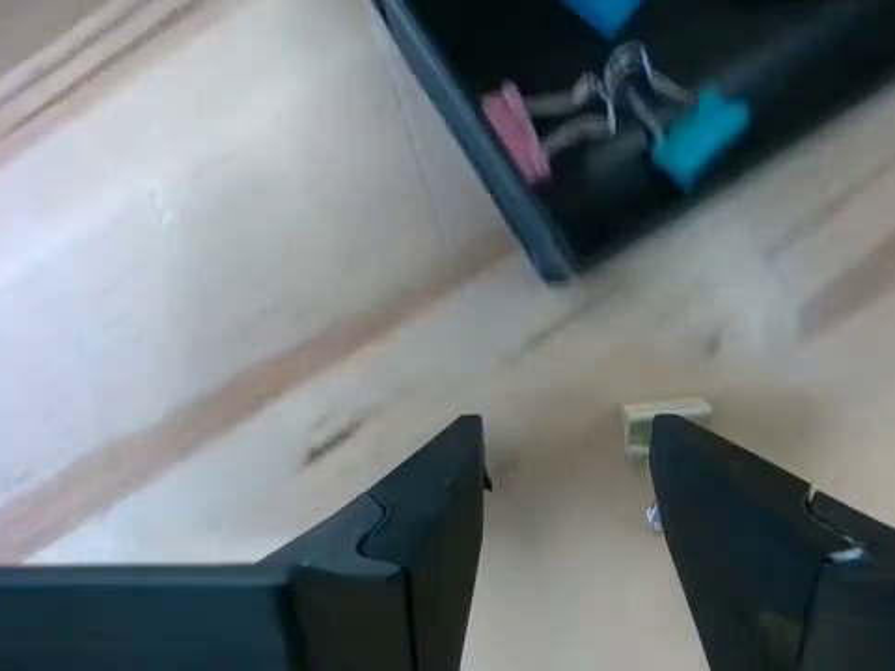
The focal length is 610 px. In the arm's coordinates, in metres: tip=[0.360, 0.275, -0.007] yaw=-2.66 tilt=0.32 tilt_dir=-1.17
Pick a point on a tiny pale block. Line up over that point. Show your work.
Tiny pale block: pixel (638, 414)
Going straight down, the gripper lands at: (577, 441)
Gap right in the picture ≈ 0.012 m
Gap up in the picture ≈ 0.005 m
Picture right, in the arm's axes = (cos(yaw), sin(yaw)) = (cos(-2.66), sin(-2.66)) = (-0.886, -0.463)
Picture up, in the arm's axes = (-sin(yaw), cos(yaw)) = (0.463, -0.886)
Move = gap right * picture right + gap up * picture up = 0.012 * (-0.886, -0.463) + 0.005 * (0.463, -0.886) = (-0.008, -0.010) m
Target = tip + move = (0.360, 0.275) + (-0.008, -0.010) = (0.352, 0.265) m
Length of the move = sqrt((-0.008)^2 + (-0.010)^2) = 0.013 m
Lined up already (within 0.02 m)? 0.013 < 0.02, so yes
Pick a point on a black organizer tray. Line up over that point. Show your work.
Black organizer tray: pixel (744, 153)
Going straight down, the gripper lands at: (577, 441)
Gap right in the picture ≈ 0.030 m
Gap up in the picture ≈ 0.052 m
Picture right, in the arm's axes = (cos(yaw), sin(yaw)) = (cos(-2.66), sin(-2.66)) = (-0.886, -0.463)
Picture up, in the arm's axes = (-sin(yaw), cos(yaw)) = (0.463, -0.886)
Move = gap right * picture right + gap up * picture up = 0.030 * (-0.886, -0.463) + 0.052 * (0.463, -0.886) = (-0.003, -0.060) m
Target = tip + move = (0.360, 0.275) + (-0.003, -0.060) = (0.357, 0.215) m
Length of the move = sqrt((-0.003)^2 + (-0.060)^2) = 0.060 m
Lined up already (within 0.02 m)? 0.060 >= 0.02, so no
